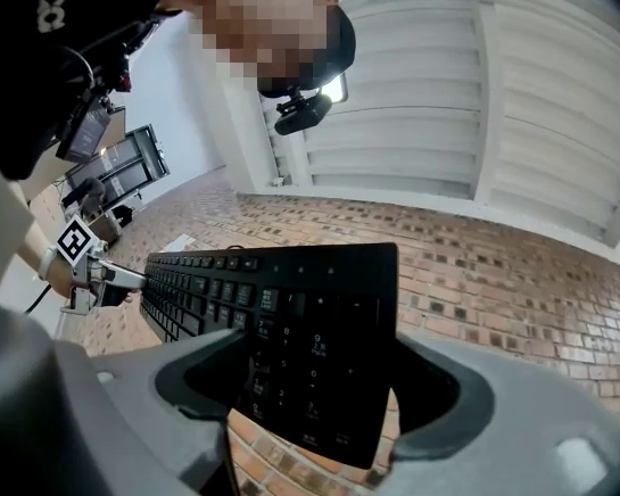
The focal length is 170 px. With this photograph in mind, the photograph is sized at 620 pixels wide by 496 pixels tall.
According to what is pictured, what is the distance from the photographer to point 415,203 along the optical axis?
99.7 cm

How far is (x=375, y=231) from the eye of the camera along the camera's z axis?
834mm

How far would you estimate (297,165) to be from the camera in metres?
1.605

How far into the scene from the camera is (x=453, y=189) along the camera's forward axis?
3.613ft

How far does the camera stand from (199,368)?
6.3 centimetres

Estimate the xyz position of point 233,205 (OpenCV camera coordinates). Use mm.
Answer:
(-764, -427, 1619)

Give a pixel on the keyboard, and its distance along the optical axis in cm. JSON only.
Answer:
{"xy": [322, 336], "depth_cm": 9.2}

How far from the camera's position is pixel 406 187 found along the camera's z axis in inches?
52.08

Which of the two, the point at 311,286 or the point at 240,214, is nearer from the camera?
the point at 311,286

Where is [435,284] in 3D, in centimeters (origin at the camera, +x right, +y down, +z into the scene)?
(44.4, 13.2, 51.9)

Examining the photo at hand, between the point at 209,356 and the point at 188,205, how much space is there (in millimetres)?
2774

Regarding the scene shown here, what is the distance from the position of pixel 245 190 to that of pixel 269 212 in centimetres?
82.8

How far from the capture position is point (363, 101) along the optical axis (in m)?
1.083

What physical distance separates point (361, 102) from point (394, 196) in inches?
32.02

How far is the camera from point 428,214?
0.873 m

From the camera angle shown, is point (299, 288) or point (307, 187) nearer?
point (299, 288)

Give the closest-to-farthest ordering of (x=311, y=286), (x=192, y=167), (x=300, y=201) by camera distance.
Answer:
(x=311, y=286), (x=300, y=201), (x=192, y=167)

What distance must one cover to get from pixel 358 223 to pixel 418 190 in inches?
32.55
